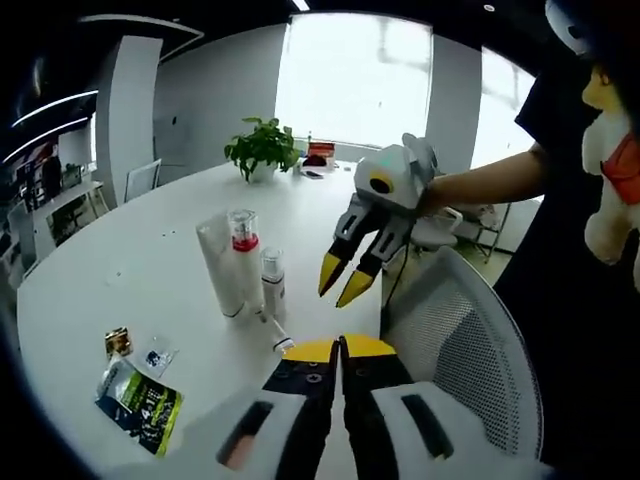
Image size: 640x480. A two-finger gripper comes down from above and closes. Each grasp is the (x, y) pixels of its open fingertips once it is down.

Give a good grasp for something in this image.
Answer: [[260, 285], [289, 260]]

